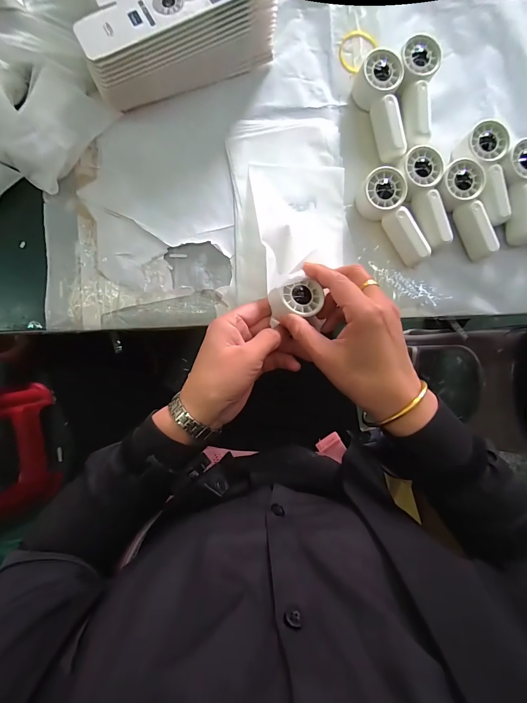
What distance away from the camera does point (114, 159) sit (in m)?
0.365

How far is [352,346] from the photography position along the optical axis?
26.5 centimetres

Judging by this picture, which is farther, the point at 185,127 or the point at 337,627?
the point at 185,127

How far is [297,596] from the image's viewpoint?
19.1 centimetres

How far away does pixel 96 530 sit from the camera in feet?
0.893

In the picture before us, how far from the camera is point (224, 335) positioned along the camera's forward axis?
0.967 ft

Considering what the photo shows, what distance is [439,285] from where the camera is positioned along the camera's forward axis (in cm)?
38.4

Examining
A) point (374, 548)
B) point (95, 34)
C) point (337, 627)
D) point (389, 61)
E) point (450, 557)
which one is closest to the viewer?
point (337, 627)

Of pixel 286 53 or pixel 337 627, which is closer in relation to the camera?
pixel 337 627

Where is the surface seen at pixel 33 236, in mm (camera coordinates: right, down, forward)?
(-255, -128, 357)

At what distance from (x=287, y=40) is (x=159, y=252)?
11.79 inches

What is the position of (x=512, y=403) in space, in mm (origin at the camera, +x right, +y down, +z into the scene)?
(519, 109, 669)

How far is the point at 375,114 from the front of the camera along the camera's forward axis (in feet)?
1.200

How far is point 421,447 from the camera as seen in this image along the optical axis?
0.974 ft

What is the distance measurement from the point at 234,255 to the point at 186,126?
16.0 cm

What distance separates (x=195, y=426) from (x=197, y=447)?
0.033 metres

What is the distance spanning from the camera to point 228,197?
37.0cm

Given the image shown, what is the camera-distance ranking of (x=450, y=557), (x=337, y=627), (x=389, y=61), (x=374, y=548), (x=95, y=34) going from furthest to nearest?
(x=389, y=61)
(x=95, y=34)
(x=450, y=557)
(x=374, y=548)
(x=337, y=627)

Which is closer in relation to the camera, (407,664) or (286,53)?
(407,664)

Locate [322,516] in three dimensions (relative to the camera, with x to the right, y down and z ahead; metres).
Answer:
(0.044, 0.124, 0.242)

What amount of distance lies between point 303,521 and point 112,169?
0.408 m

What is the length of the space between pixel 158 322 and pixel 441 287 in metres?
0.334

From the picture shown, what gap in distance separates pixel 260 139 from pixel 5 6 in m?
0.282
